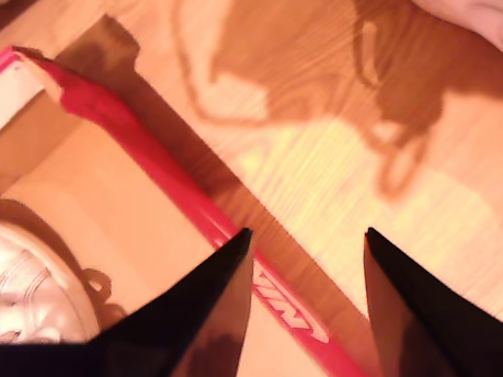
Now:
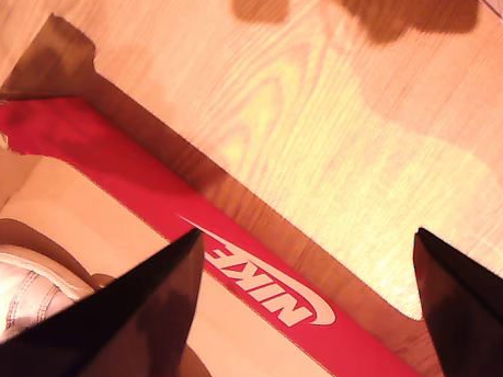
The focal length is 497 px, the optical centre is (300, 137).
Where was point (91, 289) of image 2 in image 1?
[80, 282]
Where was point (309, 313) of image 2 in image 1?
[307, 326]
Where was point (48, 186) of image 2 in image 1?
[62, 172]
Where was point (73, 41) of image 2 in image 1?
[120, 40]
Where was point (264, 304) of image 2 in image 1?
[269, 300]
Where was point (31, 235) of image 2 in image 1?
[30, 218]
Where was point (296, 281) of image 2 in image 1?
[294, 298]
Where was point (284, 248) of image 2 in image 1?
[285, 264]
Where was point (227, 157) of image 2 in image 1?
[244, 167]
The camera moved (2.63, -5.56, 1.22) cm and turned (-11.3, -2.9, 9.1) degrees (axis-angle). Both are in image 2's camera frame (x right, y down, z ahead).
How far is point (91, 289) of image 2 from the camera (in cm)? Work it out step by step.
Match in image 1: (80, 282)
Lens distortion: small
Corrected for the turn = (80, 282) rotated by (11.3, 2.9, -9.1) degrees = (134, 207)
Parallax in y = 207 − 289 = -82 px
Pixels from centre = 207 − 137 = 70 px
Depth = (focal length × move down − pixels from centre × move ahead) / parallax = (497 × (-5.56) − 70 × 1.22) / (-82) = (-2763.32 − 85.4) / (-82) = -2848.72 / (-82) = 34.7 cm
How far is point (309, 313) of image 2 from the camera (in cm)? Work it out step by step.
Match in image 1: (307, 326)
Lens distortion: small
Corrected for the turn = (307, 326) rotated by (11.3, 2.9, -9.1) degrees = (352, 216)
Parallax in y = 216 − 313 = -97 px
Pixels from centre = 216 − 137 = 79 px
Depth = (focal length × move down − pixels from centre × move ahead) / parallax = (497 × (-5.56) − 79 × 1.22) / (-97) = (-2763.32 − 96.38) / (-97) = -2859.7 / (-97) = 29.5 cm
